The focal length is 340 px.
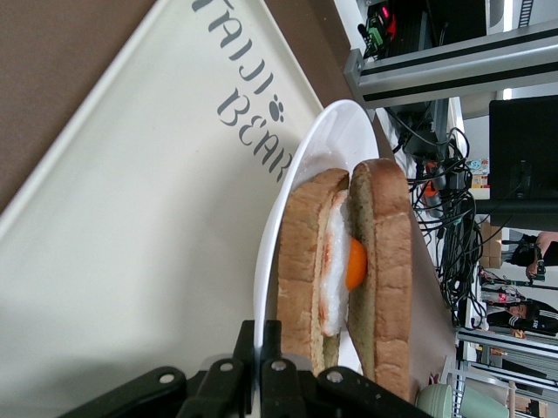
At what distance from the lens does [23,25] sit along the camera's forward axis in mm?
123

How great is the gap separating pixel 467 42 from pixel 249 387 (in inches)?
14.26

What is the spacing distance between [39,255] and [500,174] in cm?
98.1

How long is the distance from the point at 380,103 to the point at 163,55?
28.0 cm

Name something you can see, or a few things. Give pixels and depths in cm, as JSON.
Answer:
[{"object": "egg", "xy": [353, 264], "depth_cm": 19.2}]

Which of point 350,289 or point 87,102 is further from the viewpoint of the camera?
point 350,289

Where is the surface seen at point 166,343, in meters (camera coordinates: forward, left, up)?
(0.174, 0.060, -0.068)

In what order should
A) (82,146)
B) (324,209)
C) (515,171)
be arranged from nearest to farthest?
(82,146) < (324,209) < (515,171)

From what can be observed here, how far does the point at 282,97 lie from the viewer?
26.0 centimetres

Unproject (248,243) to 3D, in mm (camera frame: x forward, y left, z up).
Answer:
(228, 23, -21)

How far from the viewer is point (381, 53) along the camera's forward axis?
1.479 ft

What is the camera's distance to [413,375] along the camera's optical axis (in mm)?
668

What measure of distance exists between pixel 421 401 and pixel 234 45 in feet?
2.473

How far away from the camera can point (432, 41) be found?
0.474m

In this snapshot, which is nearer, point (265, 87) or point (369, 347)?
point (369, 347)

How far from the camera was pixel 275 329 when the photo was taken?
15.1 cm

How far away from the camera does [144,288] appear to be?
16.3cm

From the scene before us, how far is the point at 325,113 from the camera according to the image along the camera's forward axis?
184 mm
